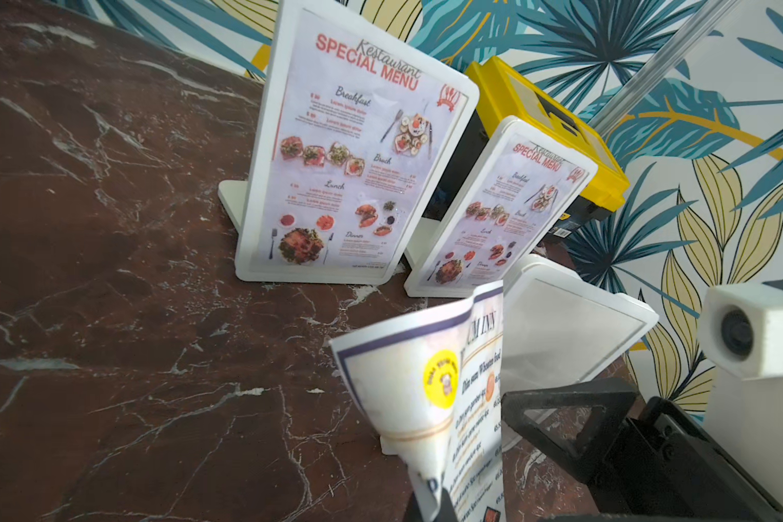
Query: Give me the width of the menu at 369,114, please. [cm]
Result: 14.0 centimetres
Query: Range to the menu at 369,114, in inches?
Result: 10.7 inches
